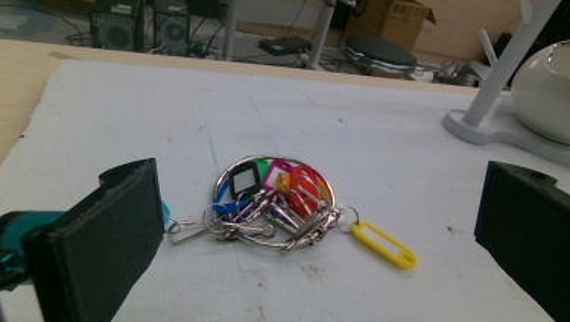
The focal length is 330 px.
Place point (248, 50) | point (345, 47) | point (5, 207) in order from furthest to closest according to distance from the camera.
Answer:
point (248, 50)
point (345, 47)
point (5, 207)

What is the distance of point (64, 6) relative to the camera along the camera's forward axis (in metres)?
2.085

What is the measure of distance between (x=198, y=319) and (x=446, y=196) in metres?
0.229

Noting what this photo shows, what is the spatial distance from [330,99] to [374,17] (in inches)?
81.14

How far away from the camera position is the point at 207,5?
219.3 cm

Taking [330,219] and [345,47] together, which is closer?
[330,219]

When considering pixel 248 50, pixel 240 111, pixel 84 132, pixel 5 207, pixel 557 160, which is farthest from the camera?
pixel 248 50

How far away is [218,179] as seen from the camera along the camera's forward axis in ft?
0.771

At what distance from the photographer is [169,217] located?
203 millimetres

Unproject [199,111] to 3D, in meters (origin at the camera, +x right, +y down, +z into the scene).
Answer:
(-0.079, -0.046, 0.307)

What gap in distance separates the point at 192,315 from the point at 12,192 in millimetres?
132

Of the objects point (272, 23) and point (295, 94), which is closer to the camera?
point (295, 94)

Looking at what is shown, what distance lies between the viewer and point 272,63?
2.131 m

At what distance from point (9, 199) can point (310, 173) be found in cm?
18.9

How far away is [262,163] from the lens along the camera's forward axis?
10.05 inches

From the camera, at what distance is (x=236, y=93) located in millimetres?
353

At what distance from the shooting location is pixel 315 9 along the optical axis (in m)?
2.264

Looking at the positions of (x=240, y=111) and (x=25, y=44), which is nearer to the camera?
(x=240, y=111)

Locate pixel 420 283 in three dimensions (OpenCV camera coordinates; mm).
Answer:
(86, 77, 209)

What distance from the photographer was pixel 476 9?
104.06 inches

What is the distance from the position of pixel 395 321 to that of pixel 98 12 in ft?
4.854

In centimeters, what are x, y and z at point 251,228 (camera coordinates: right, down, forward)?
(-2.1, 4.2, 20.4)

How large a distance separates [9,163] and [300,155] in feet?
0.673
